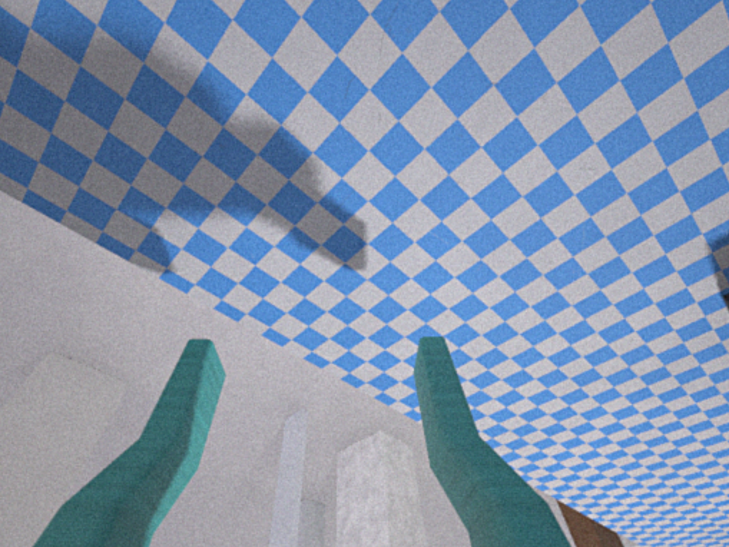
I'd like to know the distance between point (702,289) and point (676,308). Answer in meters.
0.012 meters
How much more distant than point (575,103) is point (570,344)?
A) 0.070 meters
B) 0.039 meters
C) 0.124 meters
A
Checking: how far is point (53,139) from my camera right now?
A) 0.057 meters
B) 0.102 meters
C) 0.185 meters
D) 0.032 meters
B
